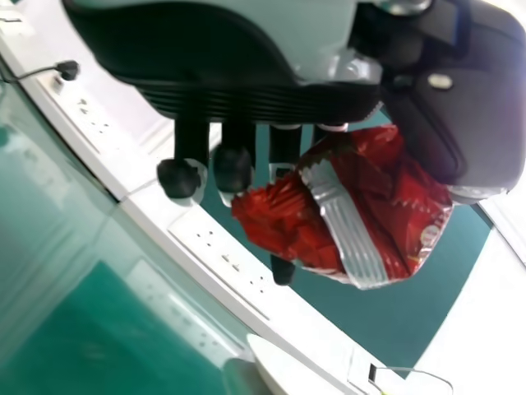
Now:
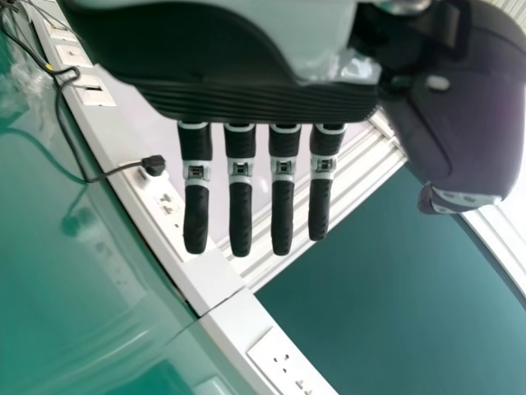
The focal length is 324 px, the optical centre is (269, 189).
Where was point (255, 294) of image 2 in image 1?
hidden
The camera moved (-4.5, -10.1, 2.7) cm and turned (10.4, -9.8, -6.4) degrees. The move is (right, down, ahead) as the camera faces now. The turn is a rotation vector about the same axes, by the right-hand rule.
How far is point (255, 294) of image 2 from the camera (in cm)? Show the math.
Match in image 1: hidden, so can't triangulate
Depth by eye ≈ 61.1 cm
